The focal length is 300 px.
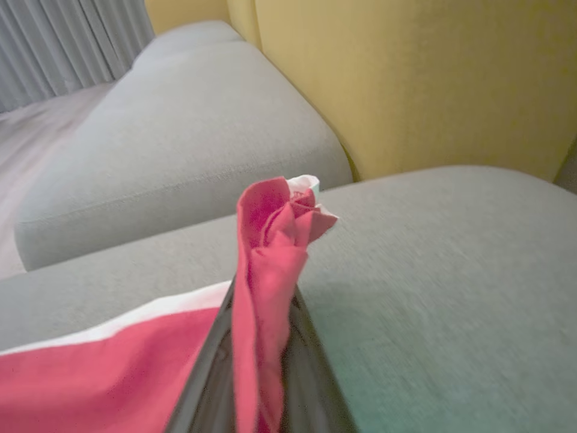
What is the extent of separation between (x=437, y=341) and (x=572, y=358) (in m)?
0.06

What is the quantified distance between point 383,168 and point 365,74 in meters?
0.13

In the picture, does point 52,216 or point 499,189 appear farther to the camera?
point 52,216

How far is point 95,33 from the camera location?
8.833 feet

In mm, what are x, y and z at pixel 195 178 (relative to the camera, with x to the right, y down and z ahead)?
(-137, -56, 429)

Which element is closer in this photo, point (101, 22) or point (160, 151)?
point (160, 151)

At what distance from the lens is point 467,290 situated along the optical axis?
186mm

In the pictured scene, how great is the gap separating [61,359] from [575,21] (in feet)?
1.82

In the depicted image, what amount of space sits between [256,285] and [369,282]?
133 millimetres

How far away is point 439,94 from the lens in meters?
0.37

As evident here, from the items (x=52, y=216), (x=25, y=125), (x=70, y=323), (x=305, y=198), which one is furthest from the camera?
(x=25, y=125)

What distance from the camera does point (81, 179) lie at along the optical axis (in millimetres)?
438

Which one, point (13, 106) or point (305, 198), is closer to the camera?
point (305, 198)

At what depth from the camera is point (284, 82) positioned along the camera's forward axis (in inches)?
27.57

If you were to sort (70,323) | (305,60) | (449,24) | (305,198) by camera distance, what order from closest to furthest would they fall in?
(305,198) → (70,323) → (449,24) → (305,60)

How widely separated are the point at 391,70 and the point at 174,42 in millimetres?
1470

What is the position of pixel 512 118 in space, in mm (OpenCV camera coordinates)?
(274, -119, 392)

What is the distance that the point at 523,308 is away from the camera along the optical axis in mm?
174

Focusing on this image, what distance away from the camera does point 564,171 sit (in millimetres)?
488

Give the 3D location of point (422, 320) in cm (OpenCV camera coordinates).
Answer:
(7.7, 6.0, 17.2)

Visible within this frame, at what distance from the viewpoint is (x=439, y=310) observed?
17.6cm

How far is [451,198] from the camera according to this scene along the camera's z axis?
0.28 m
